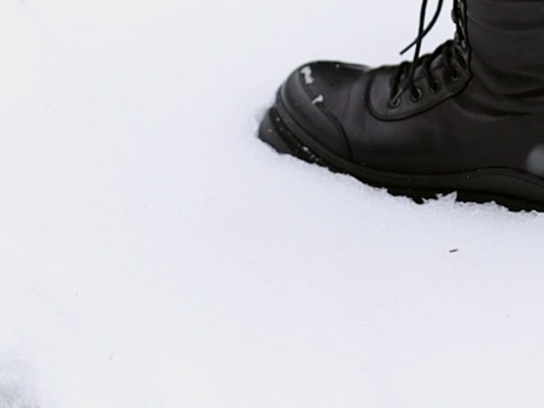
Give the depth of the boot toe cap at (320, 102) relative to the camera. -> Somewhere near 1.33 meters.
